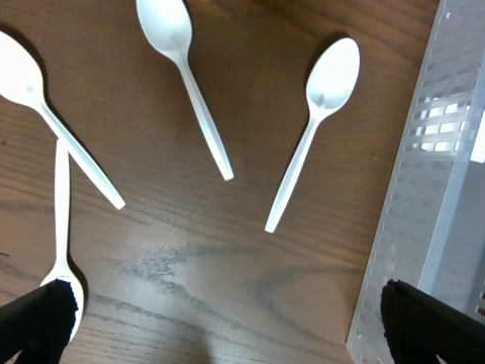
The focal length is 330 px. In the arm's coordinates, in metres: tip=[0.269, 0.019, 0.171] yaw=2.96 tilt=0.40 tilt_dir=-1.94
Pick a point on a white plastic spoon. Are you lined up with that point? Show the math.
White plastic spoon: at (7, 66)
Going straight down, the gripper lands at: (207, 209)
Error right in the image: about -0.154 m
Error up in the image: about 0.111 m
Image right, in the arm's axes = (cos(yaw), sin(yaw)) = (cos(2.96), sin(2.96)) = (-0.984, 0.181)
Image up, in the arm's axes = (-sin(yaw), cos(yaw)) = (-0.181, -0.984)
Move = error right * image right + error up * image up = -0.154 * (-0.984, 0.181) + 0.111 * (-0.181, -0.984) = (0.131, -0.137) m
Target = tip + move = (0.269, 0.019) + (0.131, -0.137) = (0.400, -0.118) m
Length of the move = sqrt(0.131^2 + (-0.137)^2) = 0.190 m
Lined up (within 0.02 m)? 0.190 >= 0.02, so no
